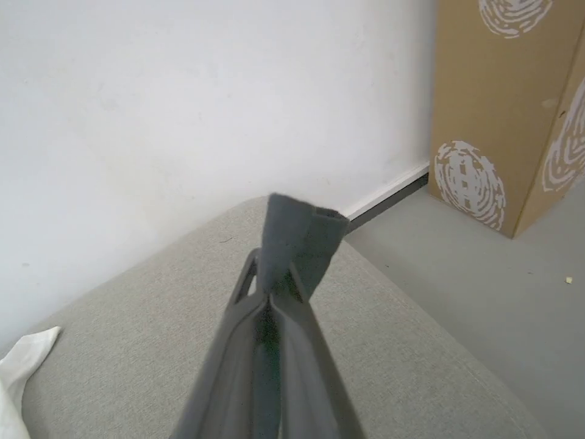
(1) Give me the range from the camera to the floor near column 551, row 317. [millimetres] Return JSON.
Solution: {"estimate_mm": 600}
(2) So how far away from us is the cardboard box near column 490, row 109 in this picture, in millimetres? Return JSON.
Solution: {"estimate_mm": 606}
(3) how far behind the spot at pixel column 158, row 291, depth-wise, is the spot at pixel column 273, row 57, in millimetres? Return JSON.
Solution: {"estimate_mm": 117}
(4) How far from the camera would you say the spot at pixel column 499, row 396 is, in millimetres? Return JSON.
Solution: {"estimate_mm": 252}
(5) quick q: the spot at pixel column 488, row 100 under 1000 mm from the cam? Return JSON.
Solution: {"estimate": true}
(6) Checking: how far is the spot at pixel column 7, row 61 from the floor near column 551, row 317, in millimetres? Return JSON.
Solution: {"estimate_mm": 981}
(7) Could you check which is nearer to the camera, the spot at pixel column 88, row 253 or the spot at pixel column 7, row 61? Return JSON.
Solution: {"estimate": "spot at pixel column 7, row 61"}
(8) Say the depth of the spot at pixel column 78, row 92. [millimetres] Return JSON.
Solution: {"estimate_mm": 404}
